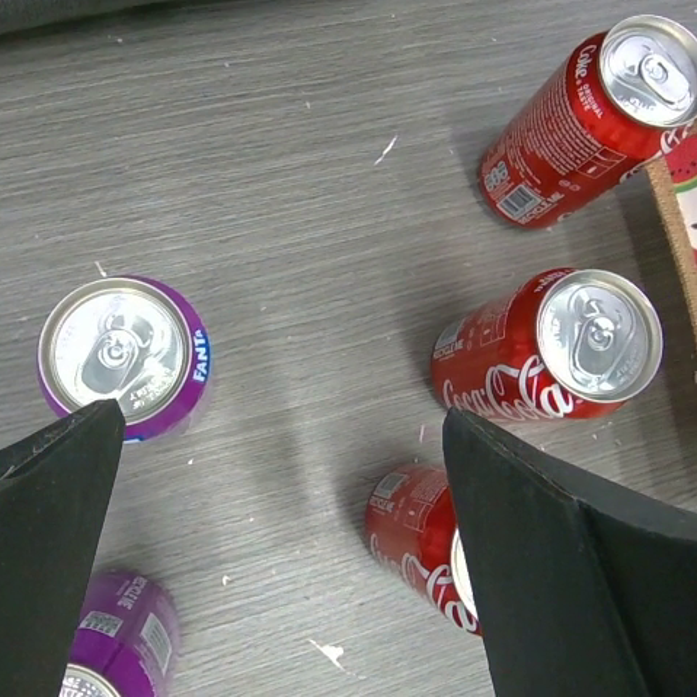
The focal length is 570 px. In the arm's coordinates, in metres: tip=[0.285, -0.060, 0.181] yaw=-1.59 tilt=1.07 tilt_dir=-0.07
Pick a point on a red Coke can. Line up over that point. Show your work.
Red Coke can: at (411, 523)
Spot straight below the gripper: (253, 437)
Gap right in the image: about 0.062 m
Gap up in the image: about -0.037 m
Image right, in the arm's axes = (cos(yaw), sin(yaw)) = (cos(-1.59), sin(-1.59)) = (-0.019, -1.000)
Image up, in the arm's axes = (-sin(yaw), cos(yaw)) = (1.000, -0.019)
Move = gap right * image right + gap up * image up = 0.062 * (-0.019, -1.000) + (-0.037) * (1.000, -0.019) = (-0.038, -0.061) m
New position = tip + move = (0.285, -0.060) + (-0.038, -0.061) = (0.247, -0.121) m
Distance to move = sqrt((-0.038)^2 + (-0.061)^2) = 0.072 m
Lined up already (within 0.02 m)? 0.072 >= 0.02, so no
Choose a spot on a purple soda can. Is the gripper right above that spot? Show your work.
Purple soda can: at (122, 339)
Spot straight below the gripper: (253, 437)
Gap right in the image: about -0.053 m
Gap up in the image: about 0.030 m
Image right, in the arm's axes = (cos(yaw), sin(yaw)) = (cos(-1.59), sin(-1.59)) = (-0.019, -1.000)
Image up, in the arm's axes = (-sin(yaw), cos(yaw)) = (1.000, -0.019)
Move = gap right * image right + gap up * image up = -0.053 * (-0.019, -1.000) + 0.030 * (1.000, -0.019) = (0.031, 0.052) m
New position = tip + move = (0.285, -0.060) + (0.031, 0.052) = (0.316, -0.008) m
Distance to move = sqrt(0.031^2 + 0.052^2) = 0.061 m
Lined up (within 0.02 m)? 0.061 >= 0.02, so no
